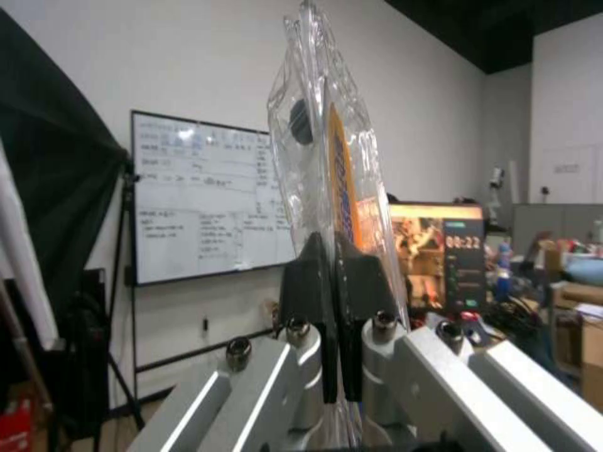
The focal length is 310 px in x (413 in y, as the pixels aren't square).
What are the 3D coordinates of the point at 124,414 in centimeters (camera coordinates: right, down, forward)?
(-123.4, 97.4, 212.2)

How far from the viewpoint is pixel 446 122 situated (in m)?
4.572

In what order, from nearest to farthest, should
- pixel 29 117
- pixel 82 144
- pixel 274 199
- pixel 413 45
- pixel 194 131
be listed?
pixel 29 117 < pixel 82 144 < pixel 194 131 < pixel 274 199 < pixel 413 45

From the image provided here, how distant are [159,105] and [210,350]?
4.870ft

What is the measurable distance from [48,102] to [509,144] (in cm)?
595.0

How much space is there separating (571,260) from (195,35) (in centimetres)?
302.2

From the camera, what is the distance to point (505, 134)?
5.067m

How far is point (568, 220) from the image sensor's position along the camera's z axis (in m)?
4.019

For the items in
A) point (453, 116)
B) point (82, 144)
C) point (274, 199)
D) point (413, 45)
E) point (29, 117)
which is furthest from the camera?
point (453, 116)

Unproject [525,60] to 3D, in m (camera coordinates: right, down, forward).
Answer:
(3.569, -2.008, 4.807)

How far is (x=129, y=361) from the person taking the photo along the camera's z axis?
2110mm

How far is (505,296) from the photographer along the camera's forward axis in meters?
1.580

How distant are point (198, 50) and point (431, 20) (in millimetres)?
3405

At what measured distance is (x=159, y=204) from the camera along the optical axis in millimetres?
2057

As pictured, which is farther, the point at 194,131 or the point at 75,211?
the point at 194,131

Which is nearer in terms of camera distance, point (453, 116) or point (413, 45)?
point (413, 45)

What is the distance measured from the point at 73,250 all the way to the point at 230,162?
5.188 feet

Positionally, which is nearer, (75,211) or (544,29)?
(75,211)

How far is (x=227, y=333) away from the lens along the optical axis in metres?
2.670

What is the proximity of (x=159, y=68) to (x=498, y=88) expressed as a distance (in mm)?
5382

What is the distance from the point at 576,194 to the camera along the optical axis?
13.996 feet

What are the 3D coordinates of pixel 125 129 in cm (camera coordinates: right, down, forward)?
(-117.6, -50.1, 204.1)

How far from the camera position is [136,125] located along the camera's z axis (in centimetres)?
195.1
